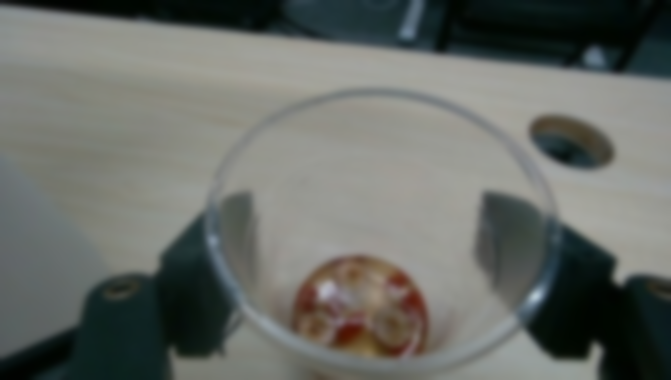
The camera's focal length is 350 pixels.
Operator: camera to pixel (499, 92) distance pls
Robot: 24.7 centimeters or so.
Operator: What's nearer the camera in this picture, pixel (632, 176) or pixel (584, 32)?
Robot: Pixel (632, 176) is closer to the camera.
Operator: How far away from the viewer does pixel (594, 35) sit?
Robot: Maybe 79.3 centimeters.
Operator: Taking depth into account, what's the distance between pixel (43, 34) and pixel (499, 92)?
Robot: Best guess: 37.8 centimeters.
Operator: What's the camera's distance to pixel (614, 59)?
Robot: It's about 144.0 centimeters away.
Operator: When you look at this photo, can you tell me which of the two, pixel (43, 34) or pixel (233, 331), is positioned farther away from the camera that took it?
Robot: pixel (43, 34)
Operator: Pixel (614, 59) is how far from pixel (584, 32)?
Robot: Best guess: 90.6 centimeters.
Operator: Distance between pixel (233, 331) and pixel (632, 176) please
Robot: roughly 23.2 centimeters
